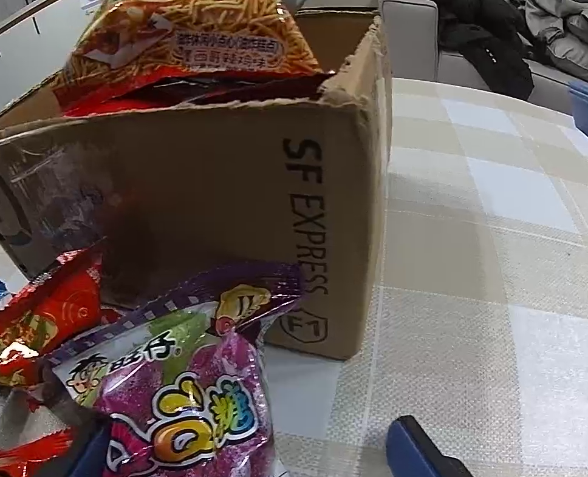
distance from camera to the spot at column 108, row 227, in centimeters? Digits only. 13.1
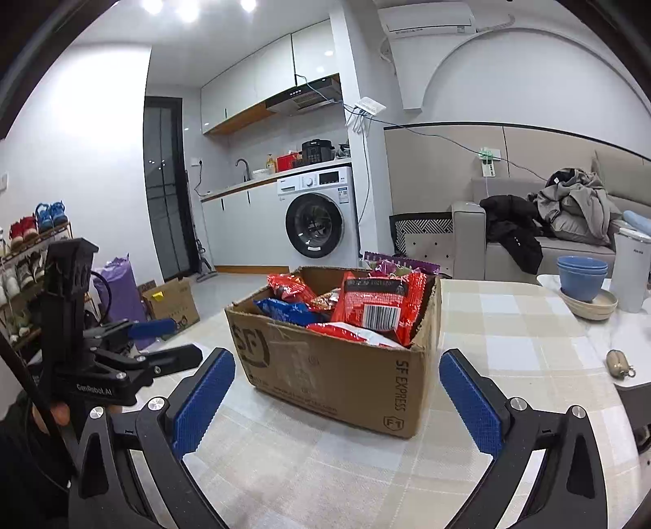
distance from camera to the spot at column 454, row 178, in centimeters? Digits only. 199.2
